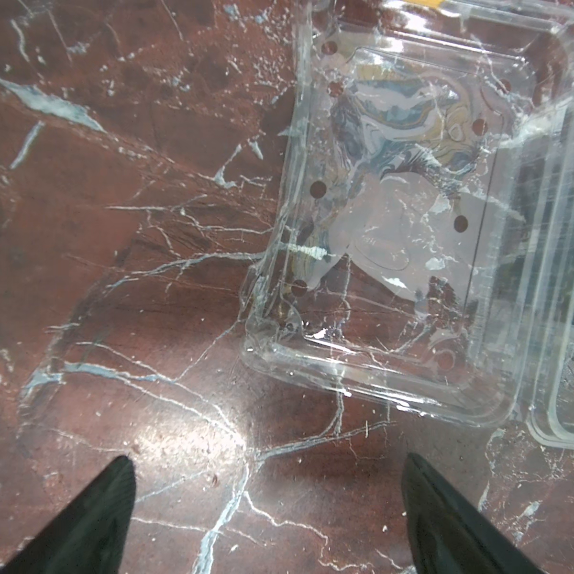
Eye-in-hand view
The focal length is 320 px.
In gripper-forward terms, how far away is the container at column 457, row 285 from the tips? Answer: 10.7 cm
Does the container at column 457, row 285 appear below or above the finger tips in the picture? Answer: Above
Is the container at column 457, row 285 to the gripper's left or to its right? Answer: Right
